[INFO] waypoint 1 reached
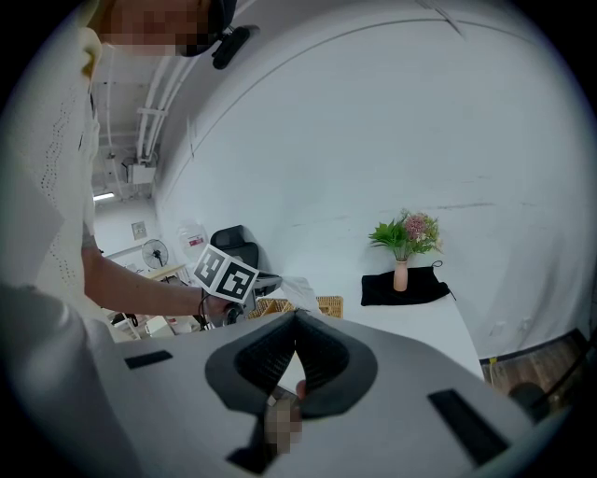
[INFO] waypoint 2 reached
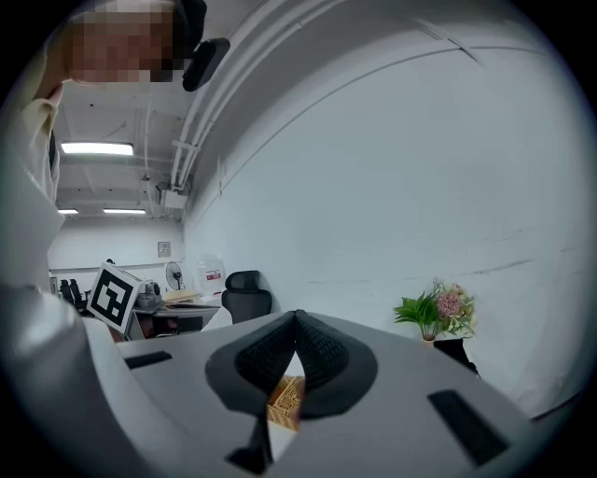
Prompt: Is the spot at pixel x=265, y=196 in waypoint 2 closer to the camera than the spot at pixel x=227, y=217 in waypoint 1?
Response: Yes

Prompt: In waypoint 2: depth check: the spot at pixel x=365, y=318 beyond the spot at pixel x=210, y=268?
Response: No

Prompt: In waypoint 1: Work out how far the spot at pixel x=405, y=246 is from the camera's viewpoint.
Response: 43.5 centimetres

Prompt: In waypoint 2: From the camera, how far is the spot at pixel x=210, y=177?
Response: 192.1 centimetres

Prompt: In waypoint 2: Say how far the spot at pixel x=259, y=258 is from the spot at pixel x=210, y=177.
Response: 181.8 centimetres

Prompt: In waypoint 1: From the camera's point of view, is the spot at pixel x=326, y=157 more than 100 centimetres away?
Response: No

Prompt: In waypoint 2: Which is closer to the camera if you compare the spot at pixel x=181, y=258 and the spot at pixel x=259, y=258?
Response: The spot at pixel x=259, y=258

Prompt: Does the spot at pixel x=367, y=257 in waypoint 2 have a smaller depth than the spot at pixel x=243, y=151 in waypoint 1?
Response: Yes

